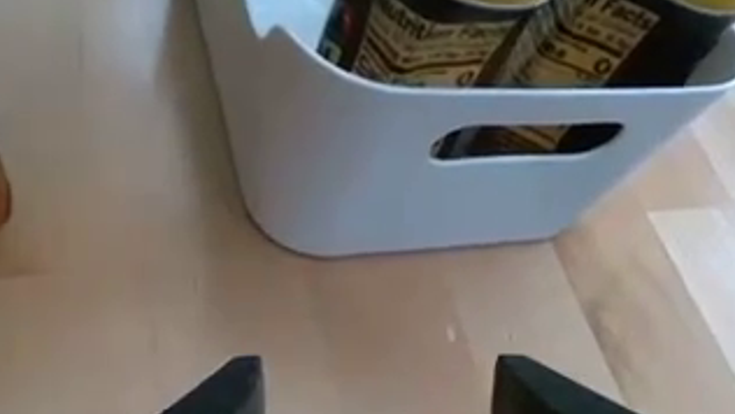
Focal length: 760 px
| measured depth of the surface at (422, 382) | 0.22 meters |
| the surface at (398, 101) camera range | 0.17 meters |
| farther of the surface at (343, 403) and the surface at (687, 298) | the surface at (687, 298) |
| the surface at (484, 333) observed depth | 0.24 meters |
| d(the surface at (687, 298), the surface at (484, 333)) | 0.08 meters |
